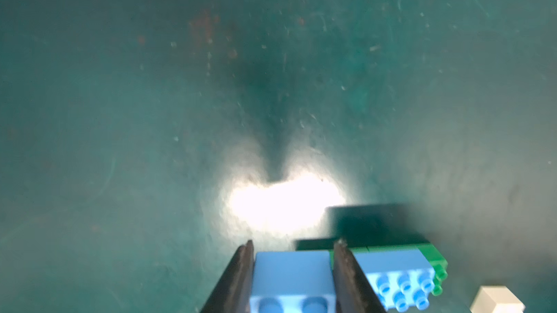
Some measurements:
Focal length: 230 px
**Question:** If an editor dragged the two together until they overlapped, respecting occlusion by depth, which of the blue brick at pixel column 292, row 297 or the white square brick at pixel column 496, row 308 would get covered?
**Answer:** the white square brick

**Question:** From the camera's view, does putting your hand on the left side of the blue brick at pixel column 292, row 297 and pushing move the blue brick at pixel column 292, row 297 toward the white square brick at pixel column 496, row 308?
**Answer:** yes

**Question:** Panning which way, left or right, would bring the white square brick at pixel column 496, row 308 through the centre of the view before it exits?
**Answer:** right

